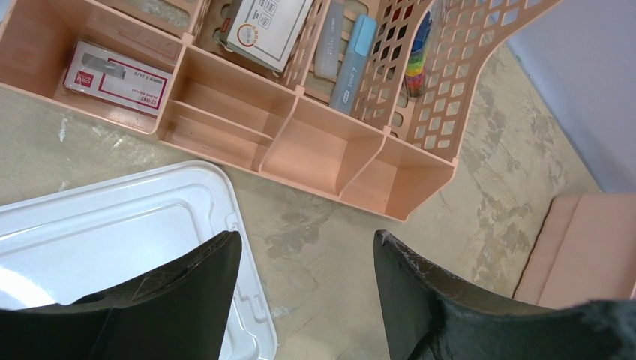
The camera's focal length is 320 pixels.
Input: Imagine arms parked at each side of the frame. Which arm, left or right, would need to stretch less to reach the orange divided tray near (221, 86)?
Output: Left
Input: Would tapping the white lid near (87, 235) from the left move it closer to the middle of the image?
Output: Yes
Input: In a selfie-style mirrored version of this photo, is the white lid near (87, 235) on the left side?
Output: No
